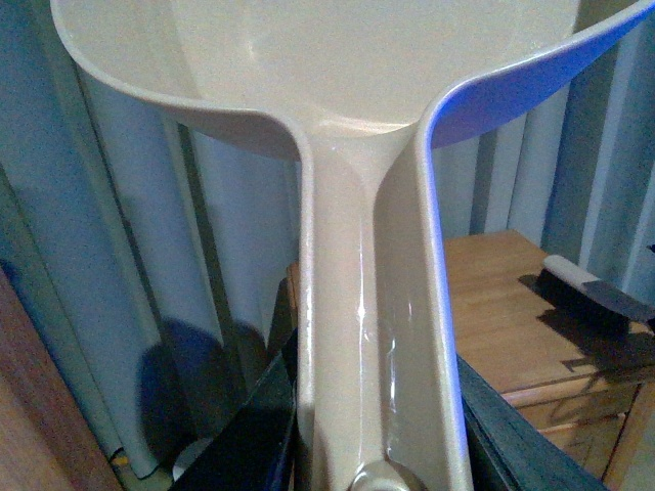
Please report the distance between the lens and the pale dustpan at [358, 61]. Answer in m.

0.178 m

Please report the distance between the lens and pixel [298, 78]. Answer in m.

0.184 m

Please report the distance between the lens and pixel [36, 152]. Answer in m.

0.629 m

Please report the distance between the lens and pixel [105, 183]. Answer in m.

0.717 m

Please report the distance between the lens and pixel [123, 416]. Answer in m.

0.863 m

Please report the distance between the lens and pixel [76, 171]. Answer in m.

0.683 m

Depth reading at pixel [203, 87], in m?

0.189 m

what depth is pixel [279, 92] at
Answer in m.

0.185 m

